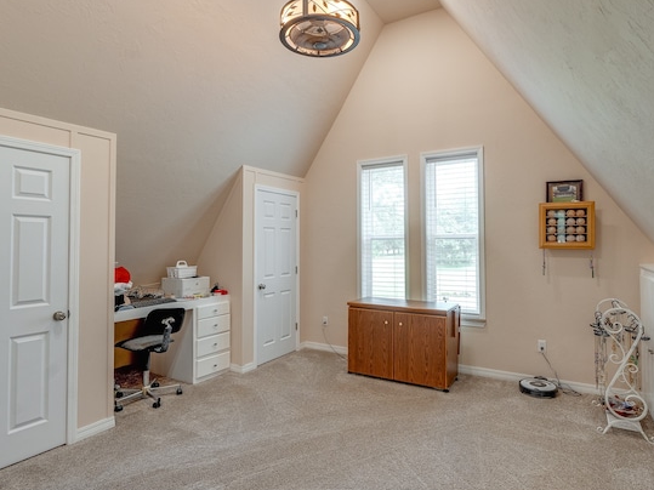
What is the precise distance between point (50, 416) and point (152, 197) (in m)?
1.92

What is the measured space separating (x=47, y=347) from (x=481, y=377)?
3778 mm

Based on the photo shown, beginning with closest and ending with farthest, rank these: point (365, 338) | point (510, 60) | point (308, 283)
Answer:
1. point (510, 60)
2. point (365, 338)
3. point (308, 283)

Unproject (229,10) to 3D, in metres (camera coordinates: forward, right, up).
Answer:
(2.94, -0.74, 1.81)

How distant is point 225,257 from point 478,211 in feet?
9.30

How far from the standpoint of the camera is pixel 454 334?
382 centimetres

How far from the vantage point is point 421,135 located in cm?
429

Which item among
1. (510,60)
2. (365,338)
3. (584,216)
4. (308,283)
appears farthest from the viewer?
(308,283)

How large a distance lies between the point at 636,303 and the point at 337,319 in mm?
3072

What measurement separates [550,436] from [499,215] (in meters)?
2.04

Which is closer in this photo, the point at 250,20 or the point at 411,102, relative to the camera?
the point at 250,20

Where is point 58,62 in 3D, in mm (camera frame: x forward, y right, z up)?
(2502, -1720, 1176)

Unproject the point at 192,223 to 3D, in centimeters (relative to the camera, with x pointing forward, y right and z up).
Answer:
(429, -148, 24)

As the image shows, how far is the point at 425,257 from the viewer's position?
4281 millimetres

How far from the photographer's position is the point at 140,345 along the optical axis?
342 cm

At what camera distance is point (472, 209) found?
4061 mm

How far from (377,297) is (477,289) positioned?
113 centimetres

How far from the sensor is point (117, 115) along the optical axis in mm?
2959

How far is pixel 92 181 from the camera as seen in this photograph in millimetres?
2920

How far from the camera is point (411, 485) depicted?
226 cm

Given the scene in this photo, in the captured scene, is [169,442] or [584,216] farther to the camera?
[584,216]

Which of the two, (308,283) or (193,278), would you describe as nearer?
(193,278)

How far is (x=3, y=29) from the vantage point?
2218 millimetres
